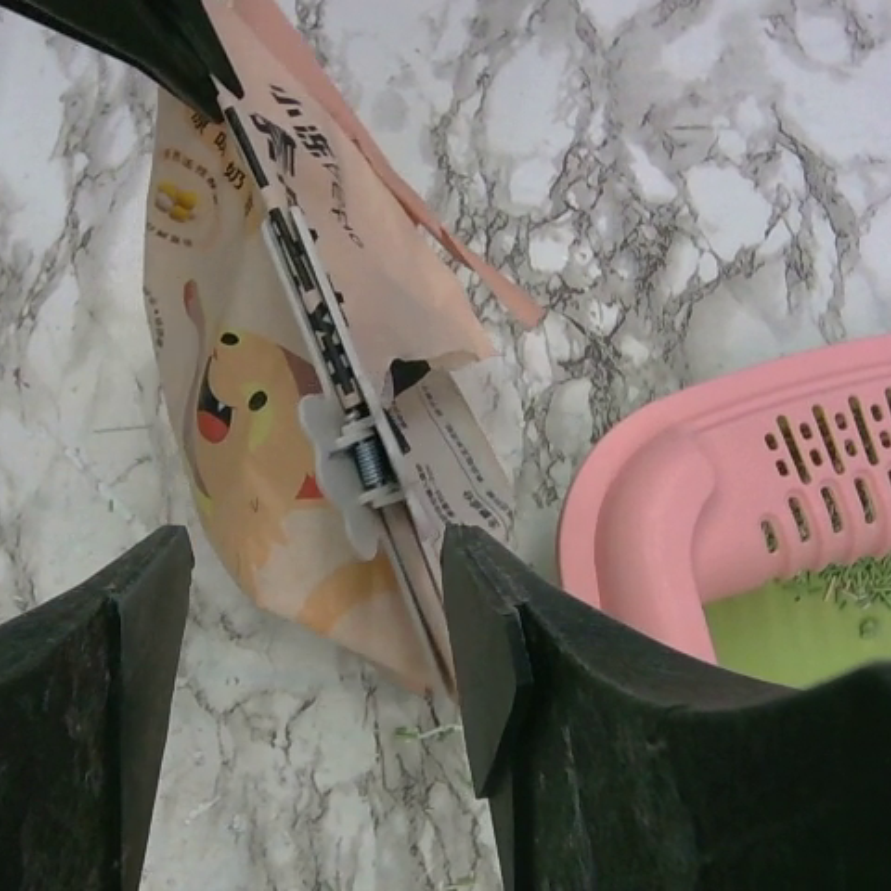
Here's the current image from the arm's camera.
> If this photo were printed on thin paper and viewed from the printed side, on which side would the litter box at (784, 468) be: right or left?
right
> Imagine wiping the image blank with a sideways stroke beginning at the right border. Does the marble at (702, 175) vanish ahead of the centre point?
yes
